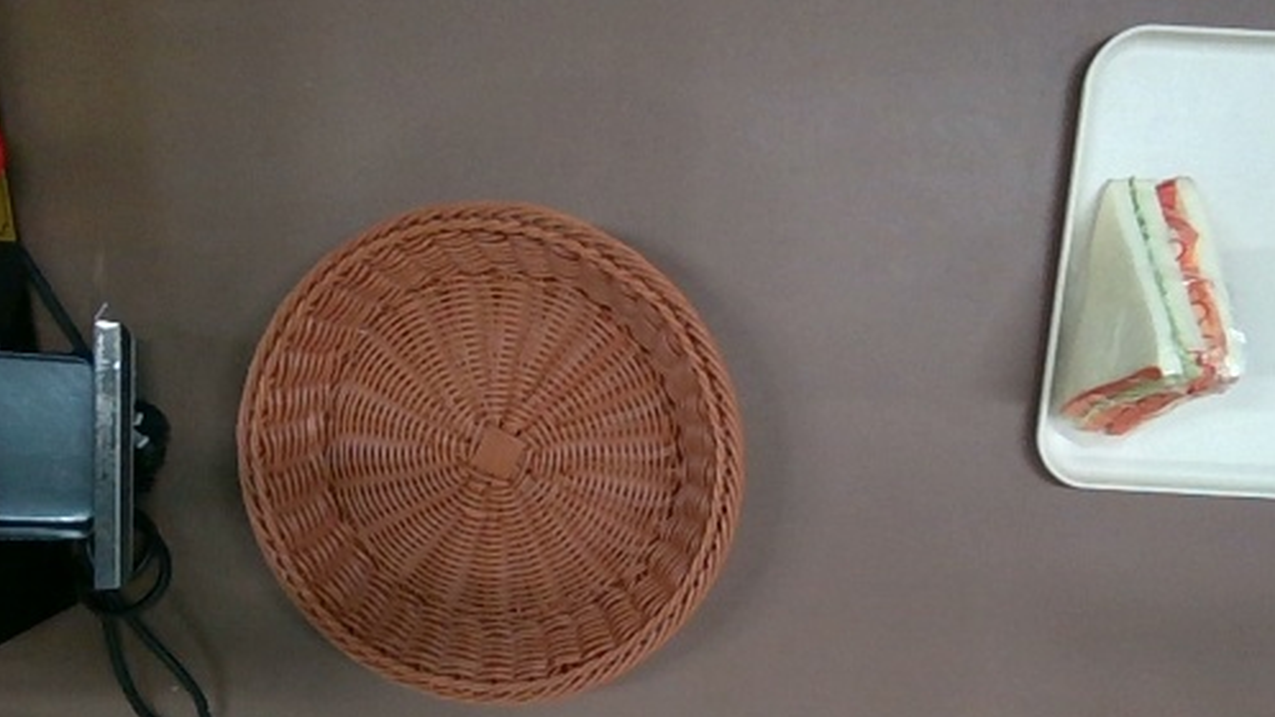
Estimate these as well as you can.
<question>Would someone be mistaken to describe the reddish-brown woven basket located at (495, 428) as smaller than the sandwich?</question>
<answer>yes</answer>
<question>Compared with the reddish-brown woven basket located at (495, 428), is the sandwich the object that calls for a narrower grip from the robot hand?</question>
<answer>yes</answer>
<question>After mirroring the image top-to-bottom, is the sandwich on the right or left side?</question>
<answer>right</answer>
